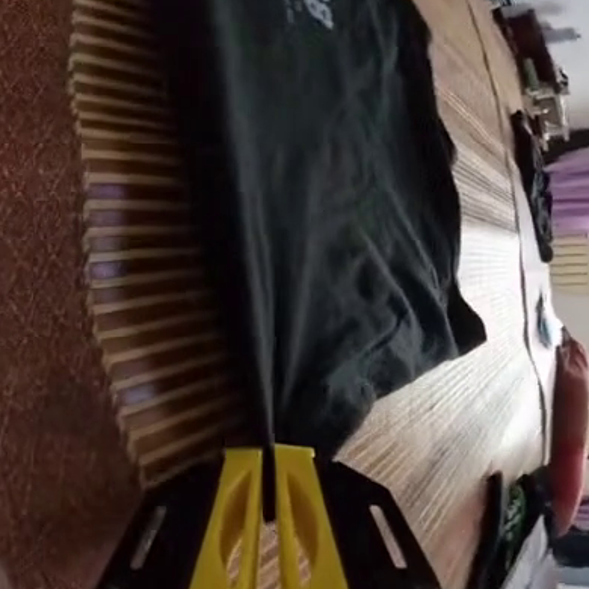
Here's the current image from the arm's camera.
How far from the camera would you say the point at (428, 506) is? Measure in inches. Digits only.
22

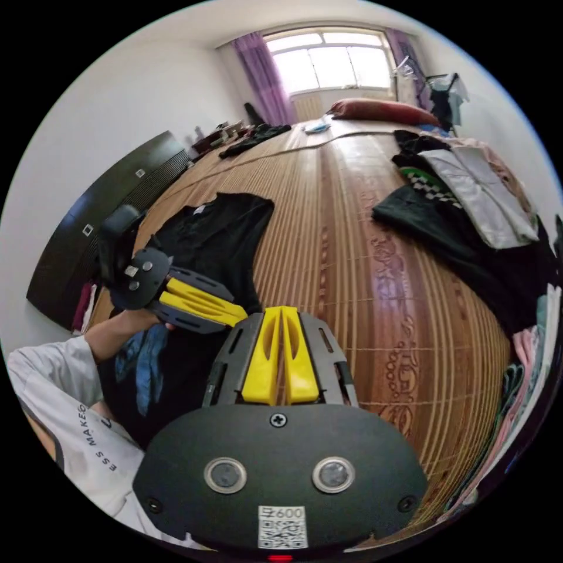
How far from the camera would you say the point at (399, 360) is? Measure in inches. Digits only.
9

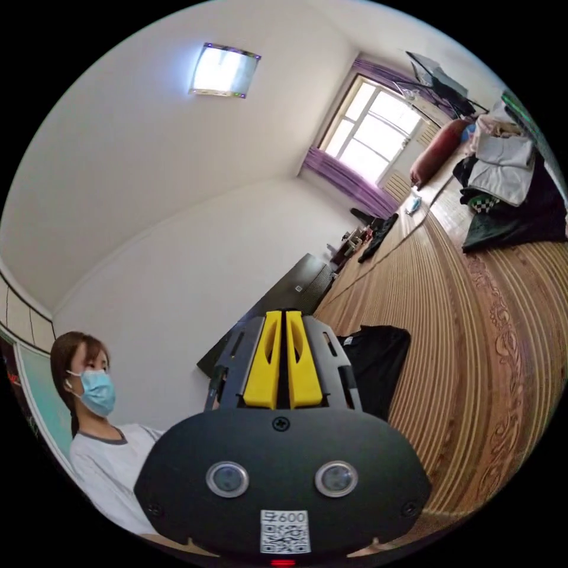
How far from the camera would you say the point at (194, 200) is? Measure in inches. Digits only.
137

